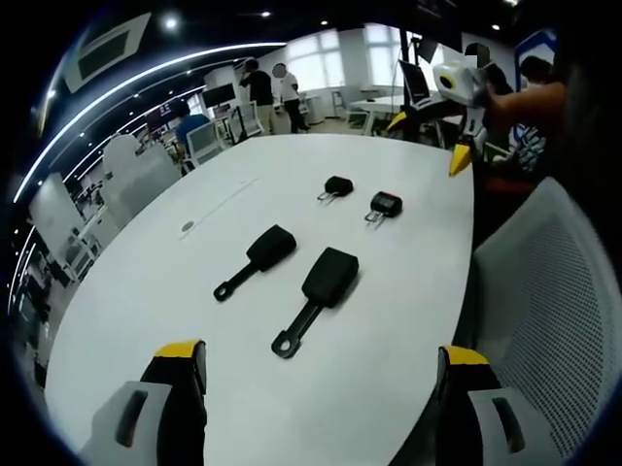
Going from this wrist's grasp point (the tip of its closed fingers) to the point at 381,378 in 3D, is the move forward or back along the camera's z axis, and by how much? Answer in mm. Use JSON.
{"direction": "forward", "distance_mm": 59}

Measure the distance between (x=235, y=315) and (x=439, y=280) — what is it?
279mm

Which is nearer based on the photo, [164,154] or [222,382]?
[222,382]

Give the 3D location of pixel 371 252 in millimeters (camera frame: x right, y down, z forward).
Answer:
(75, 9, 292)

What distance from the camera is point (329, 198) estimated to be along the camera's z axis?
40.2cm

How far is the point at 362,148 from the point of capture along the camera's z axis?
58.6 cm

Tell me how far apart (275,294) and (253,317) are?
44 millimetres

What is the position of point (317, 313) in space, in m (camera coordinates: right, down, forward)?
(-0.003, 0.079, 0.238)

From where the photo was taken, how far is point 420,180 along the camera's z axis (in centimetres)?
41.3

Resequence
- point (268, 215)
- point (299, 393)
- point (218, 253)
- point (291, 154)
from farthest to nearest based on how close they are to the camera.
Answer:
point (291, 154)
point (268, 215)
point (218, 253)
point (299, 393)

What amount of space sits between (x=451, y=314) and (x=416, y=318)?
48 mm

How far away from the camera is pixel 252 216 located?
398mm

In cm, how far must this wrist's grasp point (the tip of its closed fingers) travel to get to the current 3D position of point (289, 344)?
11.6

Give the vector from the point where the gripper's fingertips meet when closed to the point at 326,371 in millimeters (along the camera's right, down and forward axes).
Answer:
(3, 73, 74)

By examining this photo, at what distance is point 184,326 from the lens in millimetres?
242

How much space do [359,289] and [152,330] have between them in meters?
0.34

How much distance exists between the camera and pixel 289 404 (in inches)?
6.56

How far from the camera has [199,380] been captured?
7.0 centimetres

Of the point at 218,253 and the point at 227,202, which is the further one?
the point at 227,202

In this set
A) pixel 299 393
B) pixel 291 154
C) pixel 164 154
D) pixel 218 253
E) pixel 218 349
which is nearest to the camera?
pixel 299 393

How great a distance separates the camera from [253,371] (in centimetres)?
19.5

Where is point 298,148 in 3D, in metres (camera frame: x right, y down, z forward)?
(-0.074, -0.347, 0.659)

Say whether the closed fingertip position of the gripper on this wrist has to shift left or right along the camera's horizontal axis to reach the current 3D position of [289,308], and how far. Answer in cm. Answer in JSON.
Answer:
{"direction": "left", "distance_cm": 4.2}

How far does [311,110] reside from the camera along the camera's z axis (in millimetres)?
3786

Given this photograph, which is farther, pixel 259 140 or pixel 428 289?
pixel 259 140

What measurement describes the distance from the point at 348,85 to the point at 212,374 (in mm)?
4638

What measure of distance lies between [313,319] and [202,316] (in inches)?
6.49
